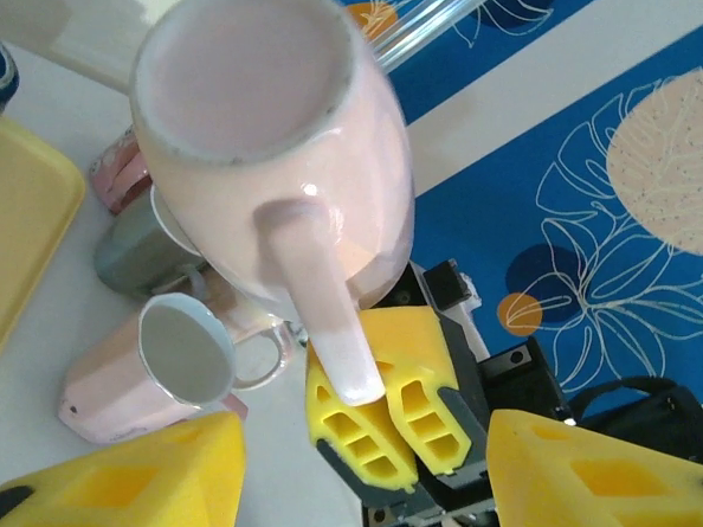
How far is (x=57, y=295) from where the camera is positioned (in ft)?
1.25

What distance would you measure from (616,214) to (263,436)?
522mm

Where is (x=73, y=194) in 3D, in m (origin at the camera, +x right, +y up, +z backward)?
(-0.260, 0.064, -0.436)

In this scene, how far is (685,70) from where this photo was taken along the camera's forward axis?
0.58 m

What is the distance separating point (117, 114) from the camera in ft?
1.82

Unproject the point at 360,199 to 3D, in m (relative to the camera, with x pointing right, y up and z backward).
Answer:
(0.002, 0.017, -0.123)

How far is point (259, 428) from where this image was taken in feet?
1.63

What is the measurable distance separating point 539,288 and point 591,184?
6.21 inches

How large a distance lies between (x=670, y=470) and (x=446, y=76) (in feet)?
2.42

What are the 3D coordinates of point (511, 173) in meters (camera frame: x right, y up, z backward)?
(0.234, 0.131, -0.672)

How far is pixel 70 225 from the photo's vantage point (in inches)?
16.63

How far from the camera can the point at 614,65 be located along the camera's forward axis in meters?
0.62

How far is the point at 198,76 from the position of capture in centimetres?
11.0

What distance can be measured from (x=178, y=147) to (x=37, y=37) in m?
0.54

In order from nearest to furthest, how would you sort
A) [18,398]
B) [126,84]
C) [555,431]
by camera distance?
[555,431] < [18,398] < [126,84]

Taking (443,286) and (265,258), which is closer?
(265,258)

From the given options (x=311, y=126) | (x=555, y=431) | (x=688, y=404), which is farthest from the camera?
(x=688, y=404)

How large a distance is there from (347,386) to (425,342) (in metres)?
0.04

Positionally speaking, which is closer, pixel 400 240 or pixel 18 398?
pixel 400 240

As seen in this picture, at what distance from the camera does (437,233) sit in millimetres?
715

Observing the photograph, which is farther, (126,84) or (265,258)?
(126,84)

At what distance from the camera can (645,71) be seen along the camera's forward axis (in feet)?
1.97

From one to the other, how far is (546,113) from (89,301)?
0.61 meters
